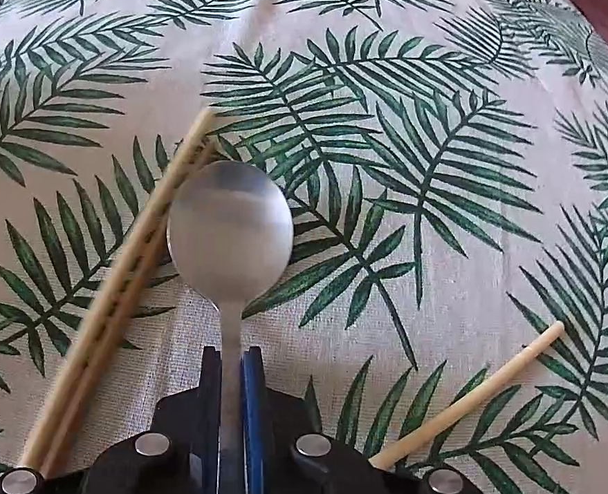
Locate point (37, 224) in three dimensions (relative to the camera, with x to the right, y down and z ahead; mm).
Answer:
(-106, -10, 147)

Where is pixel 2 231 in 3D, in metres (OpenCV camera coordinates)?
(-0.123, -0.007, 0.143)

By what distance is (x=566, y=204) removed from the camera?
0.187 meters

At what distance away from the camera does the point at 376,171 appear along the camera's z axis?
17.9 cm

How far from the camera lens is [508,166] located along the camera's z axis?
19.4cm

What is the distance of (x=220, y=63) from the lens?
21.0cm

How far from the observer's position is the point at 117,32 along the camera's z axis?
22.6 centimetres

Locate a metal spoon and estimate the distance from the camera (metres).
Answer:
[230, 223], 0.144 metres

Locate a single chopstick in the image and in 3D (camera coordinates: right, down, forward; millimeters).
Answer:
[468, 398], at (56, 48, 127)

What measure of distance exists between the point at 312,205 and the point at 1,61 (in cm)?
22.9

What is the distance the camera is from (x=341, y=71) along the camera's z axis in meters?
0.217

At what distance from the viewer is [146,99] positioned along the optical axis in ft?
0.626

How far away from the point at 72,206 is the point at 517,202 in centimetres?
19.6

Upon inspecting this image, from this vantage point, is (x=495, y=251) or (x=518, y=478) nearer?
(x=518, y=478)

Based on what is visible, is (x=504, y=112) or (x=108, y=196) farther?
(x=504, y=112)

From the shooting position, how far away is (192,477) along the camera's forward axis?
7.0 centimetres

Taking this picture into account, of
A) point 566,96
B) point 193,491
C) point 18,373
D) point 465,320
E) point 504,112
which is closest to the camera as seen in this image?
point 193,491

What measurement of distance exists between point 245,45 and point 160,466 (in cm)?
21.9

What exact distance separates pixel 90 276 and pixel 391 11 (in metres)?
0.263
